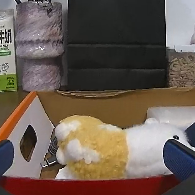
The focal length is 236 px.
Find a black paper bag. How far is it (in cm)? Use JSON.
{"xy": [116, 30], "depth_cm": 58.6}
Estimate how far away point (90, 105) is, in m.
0.369
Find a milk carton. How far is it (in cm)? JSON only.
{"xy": [3, 52], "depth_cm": 62.0}
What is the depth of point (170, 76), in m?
0.611
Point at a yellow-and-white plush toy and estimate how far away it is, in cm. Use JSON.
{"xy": [106, 147], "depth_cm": 18.6}
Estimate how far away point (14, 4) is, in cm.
68.8
